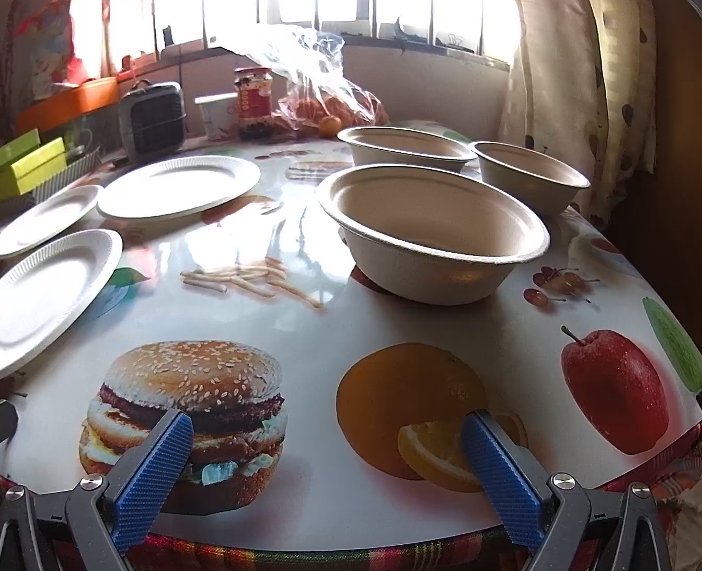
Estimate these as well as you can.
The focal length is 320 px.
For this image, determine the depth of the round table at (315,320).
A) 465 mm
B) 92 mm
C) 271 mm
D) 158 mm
D) 158 mm
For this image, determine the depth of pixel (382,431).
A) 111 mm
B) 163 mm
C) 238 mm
A) 111 mm
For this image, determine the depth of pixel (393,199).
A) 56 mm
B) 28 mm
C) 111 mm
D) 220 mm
D) 220 mm
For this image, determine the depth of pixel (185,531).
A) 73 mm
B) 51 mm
A) 73 mm
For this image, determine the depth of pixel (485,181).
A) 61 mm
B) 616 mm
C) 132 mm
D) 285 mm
D) 285 mm
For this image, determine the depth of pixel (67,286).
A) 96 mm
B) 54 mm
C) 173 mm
C) 173 mm
